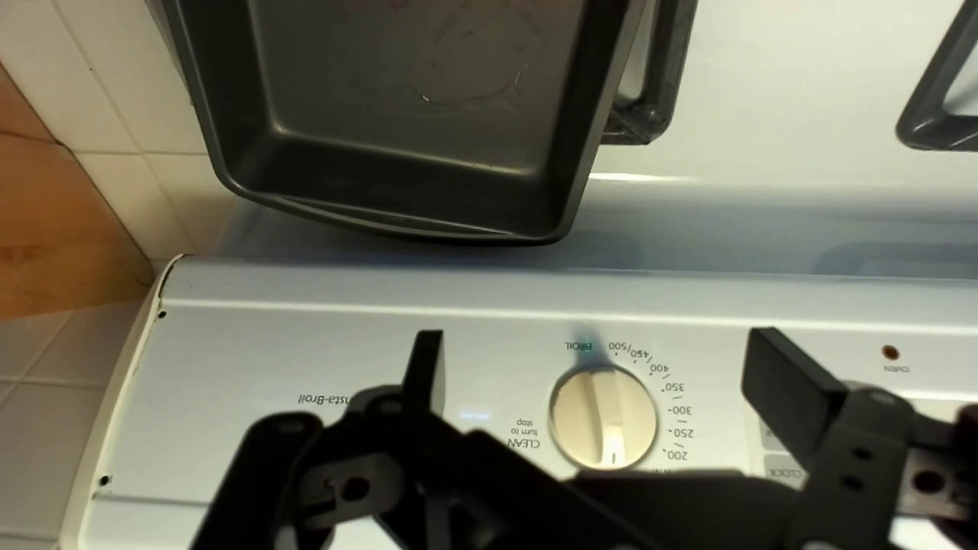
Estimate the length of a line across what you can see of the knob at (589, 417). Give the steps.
Real size ~ 5.1 cm
Edge pixels: (550, 417), (655, 417)
Size in the image = 655 - 550 = 105 px
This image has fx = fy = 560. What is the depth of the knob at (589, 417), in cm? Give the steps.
Distance = focal length * real size / size in the image = 560 * 5.1 / 105 = 27.2 cm
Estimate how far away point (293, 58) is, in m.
0.330
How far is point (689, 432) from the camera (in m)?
0.270
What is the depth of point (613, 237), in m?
0.390
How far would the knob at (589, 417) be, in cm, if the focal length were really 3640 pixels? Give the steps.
Distance = focal length * real size / size in the image = 3640 * 5.1 / 105 = 176.8 cm
